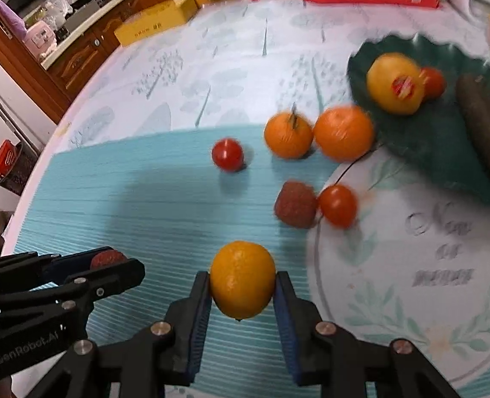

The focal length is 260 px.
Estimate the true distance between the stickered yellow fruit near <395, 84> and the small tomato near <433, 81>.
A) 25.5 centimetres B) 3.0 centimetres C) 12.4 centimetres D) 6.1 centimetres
D) 6.1 centimetres
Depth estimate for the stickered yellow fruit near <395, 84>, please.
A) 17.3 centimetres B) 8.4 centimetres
A) 17.3 centimetres
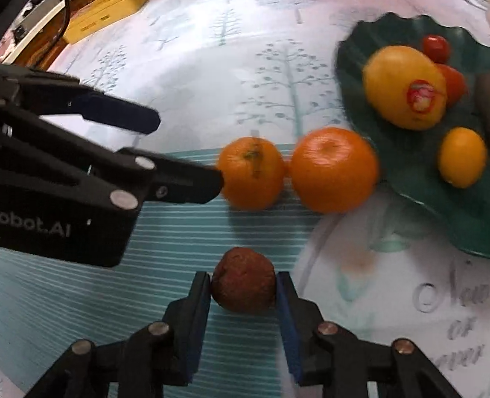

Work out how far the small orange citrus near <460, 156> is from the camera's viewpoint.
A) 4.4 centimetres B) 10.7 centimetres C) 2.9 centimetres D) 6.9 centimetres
B) 10.7 centimetres
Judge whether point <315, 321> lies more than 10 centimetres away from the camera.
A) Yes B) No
B) No
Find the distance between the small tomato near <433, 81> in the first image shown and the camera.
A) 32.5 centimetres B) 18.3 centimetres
B) 18.3 centimetres
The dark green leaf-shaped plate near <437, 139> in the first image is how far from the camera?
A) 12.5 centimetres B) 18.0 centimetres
B) 18.0 centimetres
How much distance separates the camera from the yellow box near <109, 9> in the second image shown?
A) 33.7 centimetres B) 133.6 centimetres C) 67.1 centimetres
A) 33.7 centimetres
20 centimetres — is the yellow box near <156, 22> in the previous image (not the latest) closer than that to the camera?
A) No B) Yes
A) No
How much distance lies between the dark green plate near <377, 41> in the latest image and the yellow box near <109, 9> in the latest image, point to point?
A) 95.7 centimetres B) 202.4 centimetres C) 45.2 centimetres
C) 45.2 centimetres
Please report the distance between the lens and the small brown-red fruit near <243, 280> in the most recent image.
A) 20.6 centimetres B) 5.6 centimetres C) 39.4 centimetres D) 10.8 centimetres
D) 10.8 centimetres
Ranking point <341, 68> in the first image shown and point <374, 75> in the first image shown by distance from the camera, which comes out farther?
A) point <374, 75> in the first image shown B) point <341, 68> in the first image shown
B) point <341, 68> in the first image shown
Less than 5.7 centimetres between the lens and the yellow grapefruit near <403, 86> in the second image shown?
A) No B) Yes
A) No
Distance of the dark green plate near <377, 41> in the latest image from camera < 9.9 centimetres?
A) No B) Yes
A) No
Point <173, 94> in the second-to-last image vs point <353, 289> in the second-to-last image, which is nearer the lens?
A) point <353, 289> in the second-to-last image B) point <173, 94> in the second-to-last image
A) point <353, 289> in the second-to-last image
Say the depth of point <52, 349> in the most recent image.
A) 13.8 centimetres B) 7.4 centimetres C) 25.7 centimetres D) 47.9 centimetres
A) 13.8 centimetres
